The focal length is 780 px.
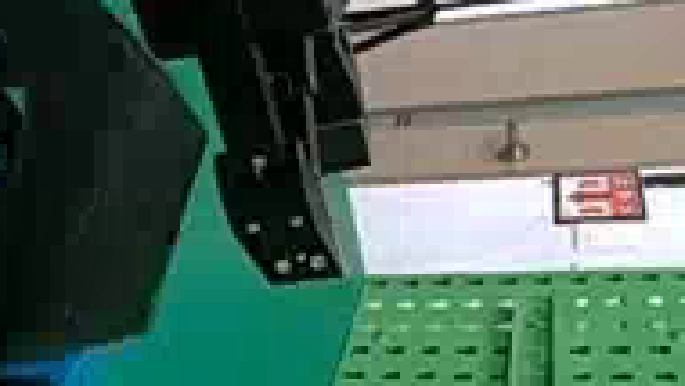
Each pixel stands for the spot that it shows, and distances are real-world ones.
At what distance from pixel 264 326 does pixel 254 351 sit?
0.038 m

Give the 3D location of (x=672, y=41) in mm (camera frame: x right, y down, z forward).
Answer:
(898, -409, 2137)

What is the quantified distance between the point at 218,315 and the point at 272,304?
0.449ft

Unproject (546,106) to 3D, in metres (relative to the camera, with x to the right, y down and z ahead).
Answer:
(0.508, -0.212, 1.956)

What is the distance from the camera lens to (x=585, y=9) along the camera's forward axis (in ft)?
8.049

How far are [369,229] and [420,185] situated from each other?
0.614 ft

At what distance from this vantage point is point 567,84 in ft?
6.652

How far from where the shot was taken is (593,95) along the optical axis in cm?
195.0

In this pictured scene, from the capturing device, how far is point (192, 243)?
0.669m

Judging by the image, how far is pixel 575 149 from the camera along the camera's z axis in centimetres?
171.9

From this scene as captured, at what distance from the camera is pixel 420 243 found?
151.7 cm

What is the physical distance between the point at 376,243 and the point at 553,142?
513mm

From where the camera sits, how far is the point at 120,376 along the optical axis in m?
0.548

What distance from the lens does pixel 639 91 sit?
6.280ft

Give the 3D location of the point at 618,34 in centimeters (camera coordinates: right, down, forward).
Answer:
(78.4, -44.7, 224.1)

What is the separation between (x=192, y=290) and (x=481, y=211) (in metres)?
1.007

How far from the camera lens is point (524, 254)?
1.420 metres

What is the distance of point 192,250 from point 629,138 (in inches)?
51.41
